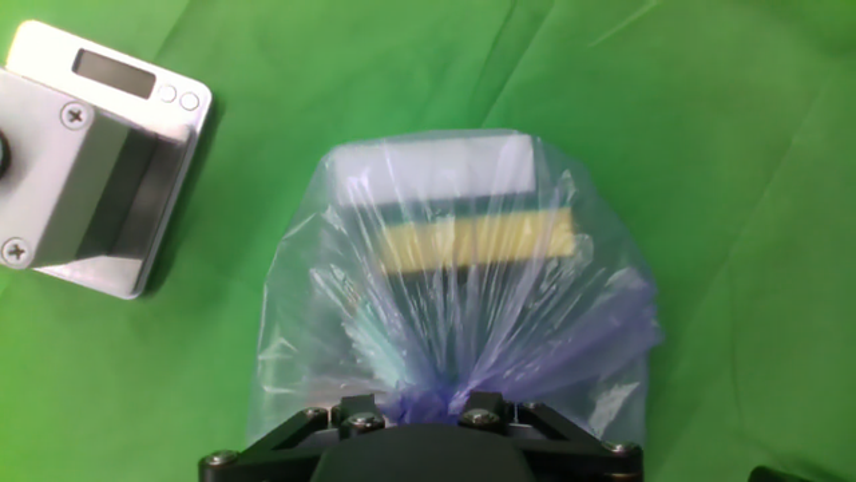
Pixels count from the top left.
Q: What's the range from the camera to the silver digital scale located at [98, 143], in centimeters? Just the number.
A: 26.4
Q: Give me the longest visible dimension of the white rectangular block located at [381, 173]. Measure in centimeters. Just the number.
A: 9.9
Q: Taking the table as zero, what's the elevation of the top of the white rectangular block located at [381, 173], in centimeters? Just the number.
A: 9.8
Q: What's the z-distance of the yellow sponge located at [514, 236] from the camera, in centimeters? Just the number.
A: 28.7
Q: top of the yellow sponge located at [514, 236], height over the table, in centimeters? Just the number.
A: 12.5
